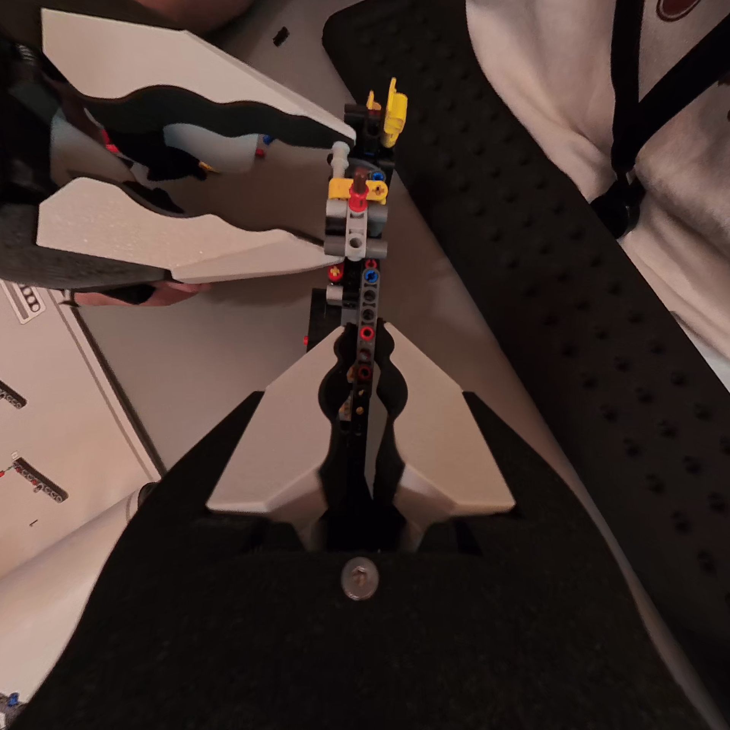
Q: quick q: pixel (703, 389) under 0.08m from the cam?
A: No
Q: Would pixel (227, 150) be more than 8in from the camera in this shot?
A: No
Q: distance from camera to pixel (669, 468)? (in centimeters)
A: 17.1cm
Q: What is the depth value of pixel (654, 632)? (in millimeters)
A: 173mm
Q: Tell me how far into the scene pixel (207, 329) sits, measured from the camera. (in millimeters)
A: 222mm
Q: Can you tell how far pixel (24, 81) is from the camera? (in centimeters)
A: 10.1cm
